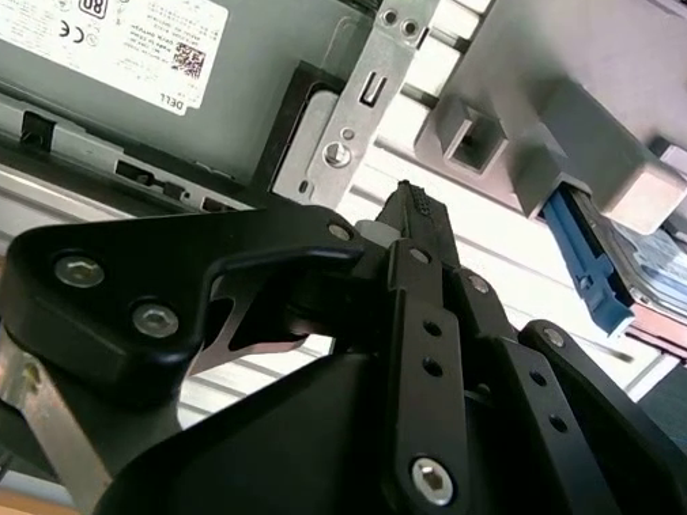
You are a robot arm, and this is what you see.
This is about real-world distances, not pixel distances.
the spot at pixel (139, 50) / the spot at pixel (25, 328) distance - 6 inches
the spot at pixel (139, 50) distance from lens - 7 inches
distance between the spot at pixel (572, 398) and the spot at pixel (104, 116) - 7 inches
